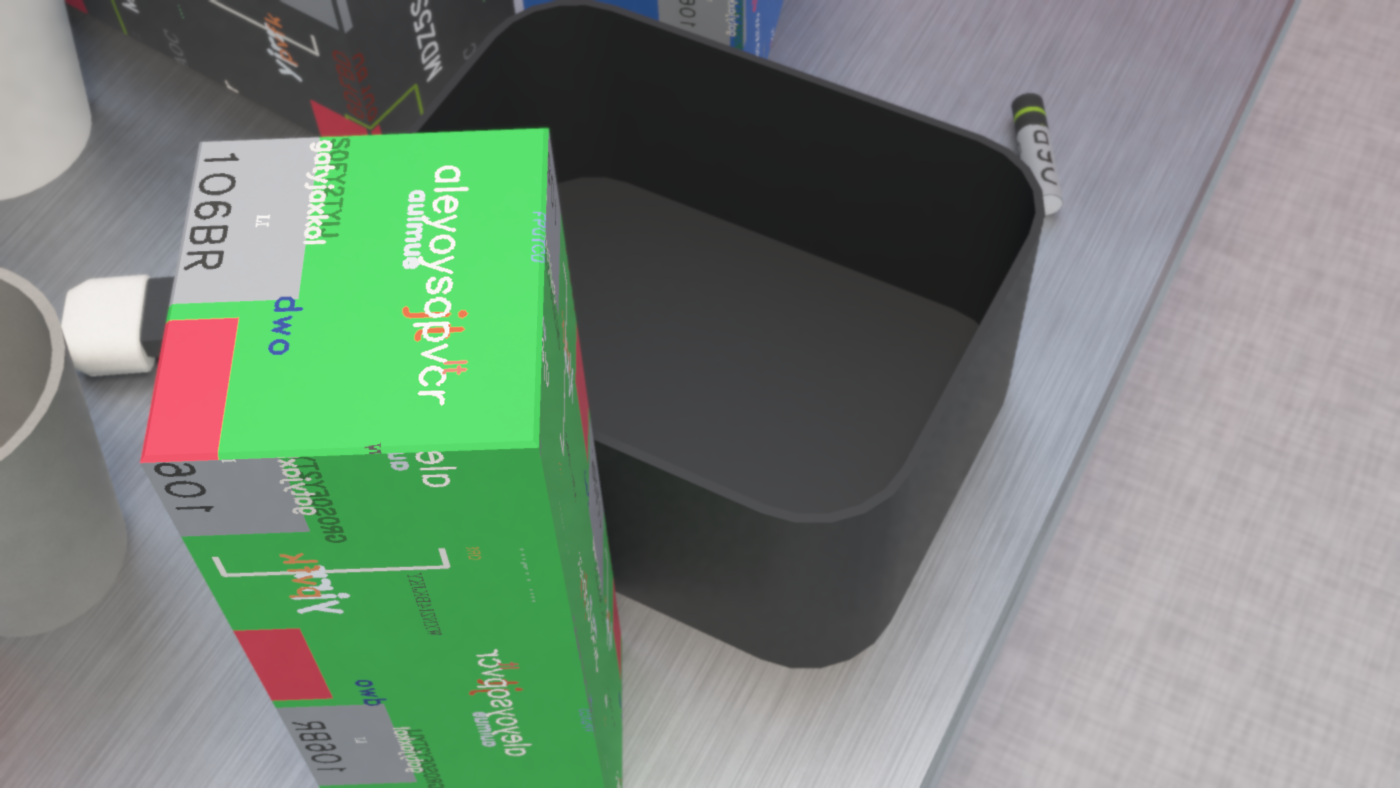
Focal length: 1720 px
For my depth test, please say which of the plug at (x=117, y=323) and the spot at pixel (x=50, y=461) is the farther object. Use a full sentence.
Of the plug at (x=117, y=323) and the spot at pixel (x=50, y=461), the more distant from the viewpoint is the plug at (x=117, y=323).

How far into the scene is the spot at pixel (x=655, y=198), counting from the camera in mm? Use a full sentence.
The camera sees the spot at pixel (x=655, y=198) at a depth of 549mm.

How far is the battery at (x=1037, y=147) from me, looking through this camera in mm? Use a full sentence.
The camera is separated from the battery at (x=1037, y=147) by 546mm.

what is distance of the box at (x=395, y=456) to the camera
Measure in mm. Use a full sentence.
The box at (x=395, y=456) appears at a camera distance of 262mm.

